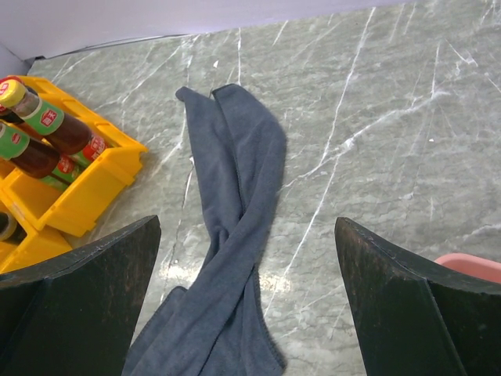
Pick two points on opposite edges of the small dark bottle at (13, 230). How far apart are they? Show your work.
Physical size ≈ 3.9 cm
Endpoints: (13, 216), (13, 244)
Apparent size = 244 − 216 = 28 px
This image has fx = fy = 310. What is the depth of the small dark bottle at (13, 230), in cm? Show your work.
Distance = focal length × physical size / apparent size = 310 × 3.9 / 28 = 43.2 cm
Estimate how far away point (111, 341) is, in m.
0.103
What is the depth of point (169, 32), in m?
0.640
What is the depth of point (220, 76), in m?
0.543
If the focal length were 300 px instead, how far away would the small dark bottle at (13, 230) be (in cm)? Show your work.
Distance = focal length × physical size / apparent size = 300 × 3.9 / 28 = 41.8 cm
